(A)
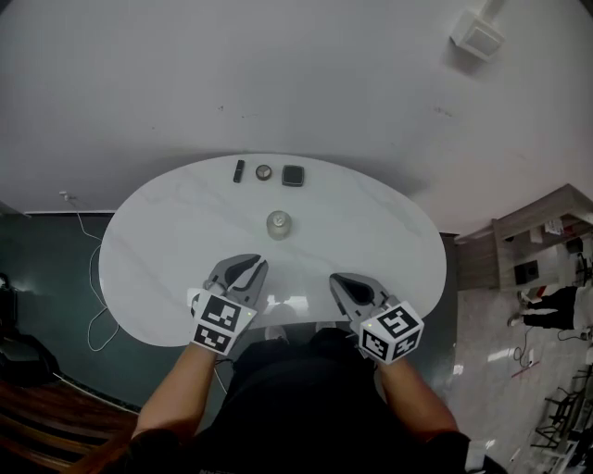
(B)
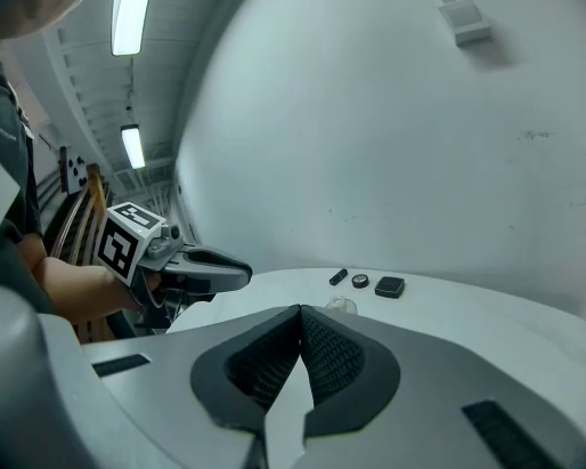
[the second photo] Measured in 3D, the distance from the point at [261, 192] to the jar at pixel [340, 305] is 0.69 m.
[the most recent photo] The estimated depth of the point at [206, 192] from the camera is 1.53 m.
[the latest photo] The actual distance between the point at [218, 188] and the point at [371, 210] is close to 1.18 m.
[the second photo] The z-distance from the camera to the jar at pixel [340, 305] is 0.31 m.
